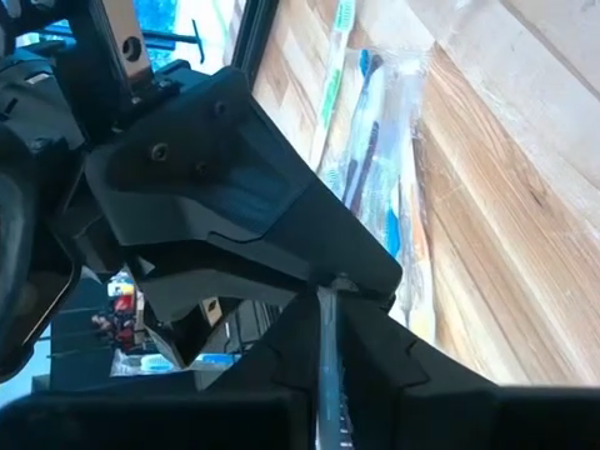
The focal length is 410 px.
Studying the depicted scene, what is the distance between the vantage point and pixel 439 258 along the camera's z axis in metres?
0.297

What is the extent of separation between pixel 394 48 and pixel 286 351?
32.3 cm

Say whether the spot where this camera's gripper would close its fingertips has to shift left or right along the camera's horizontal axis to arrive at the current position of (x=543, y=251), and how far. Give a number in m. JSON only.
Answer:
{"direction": "right", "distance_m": 0.128}

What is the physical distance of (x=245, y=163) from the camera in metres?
0.123

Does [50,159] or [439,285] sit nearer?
[50,159]

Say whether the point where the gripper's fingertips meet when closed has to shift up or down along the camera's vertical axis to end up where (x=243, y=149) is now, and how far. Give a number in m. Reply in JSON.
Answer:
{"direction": "up", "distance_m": 0.043}

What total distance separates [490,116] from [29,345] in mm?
265

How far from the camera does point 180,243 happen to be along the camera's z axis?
5.22 inches

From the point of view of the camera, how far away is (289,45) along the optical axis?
0.518 m

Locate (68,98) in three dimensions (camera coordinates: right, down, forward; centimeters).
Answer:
(-6.2, -3.4, 10.6)

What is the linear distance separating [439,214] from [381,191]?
66 millimetres

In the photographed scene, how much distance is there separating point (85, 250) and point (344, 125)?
0.316 meters

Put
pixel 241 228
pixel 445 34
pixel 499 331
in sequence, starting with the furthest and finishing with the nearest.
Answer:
pixel 445 34 → pixel 499 331 → pixel 241 228

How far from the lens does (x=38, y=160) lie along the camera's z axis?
116mm

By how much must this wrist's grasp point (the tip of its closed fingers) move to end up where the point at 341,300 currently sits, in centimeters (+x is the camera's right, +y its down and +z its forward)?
(0.2, -0.2, -1.4)

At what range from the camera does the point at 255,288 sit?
125 millimetres

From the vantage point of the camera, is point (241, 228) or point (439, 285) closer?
point (241, 228)

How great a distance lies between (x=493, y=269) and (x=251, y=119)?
0.196m

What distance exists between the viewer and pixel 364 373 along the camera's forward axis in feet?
0.245

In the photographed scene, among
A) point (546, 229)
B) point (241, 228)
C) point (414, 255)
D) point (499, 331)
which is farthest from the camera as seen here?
point (414, 255)

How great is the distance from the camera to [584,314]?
0.681 feet

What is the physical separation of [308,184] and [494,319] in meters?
0.196

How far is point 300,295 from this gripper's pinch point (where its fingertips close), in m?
0.013

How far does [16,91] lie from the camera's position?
144 mm

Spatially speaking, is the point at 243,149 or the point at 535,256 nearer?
the point at 243,149

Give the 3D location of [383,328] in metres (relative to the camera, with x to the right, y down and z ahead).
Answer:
(0.016, 0.020, 0.080)

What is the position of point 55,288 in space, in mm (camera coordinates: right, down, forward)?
(-85, 22, 138)
